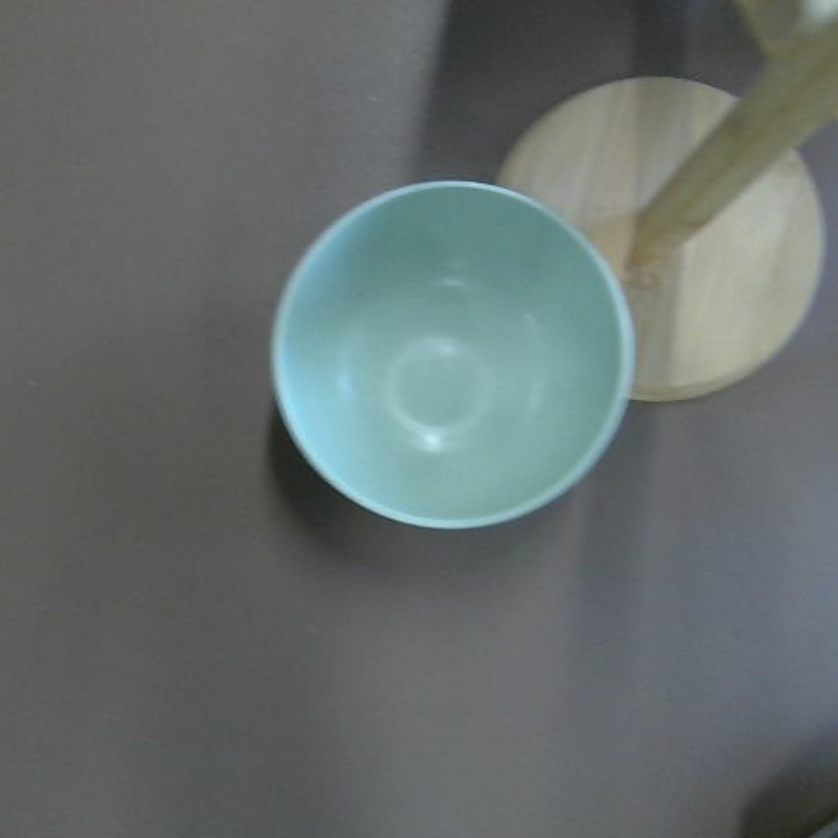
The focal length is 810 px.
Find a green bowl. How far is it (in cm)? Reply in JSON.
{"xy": [453, 336], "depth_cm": 35.0}
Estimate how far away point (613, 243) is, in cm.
36.2
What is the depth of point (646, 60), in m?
0.383
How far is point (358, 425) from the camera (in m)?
0.333
